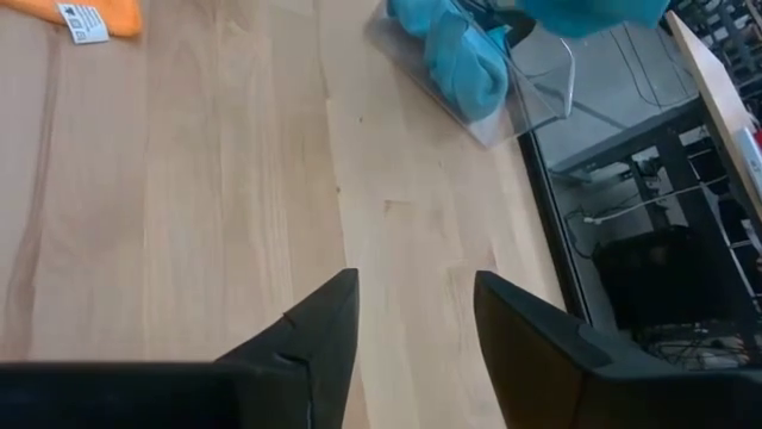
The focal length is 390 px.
Does the white label seen at 86,24 appear somewhere other than left of the photo's centre?
no

Would the white label seen at 86,24 appear on the right or left if this photo were shown unmirrored?
left

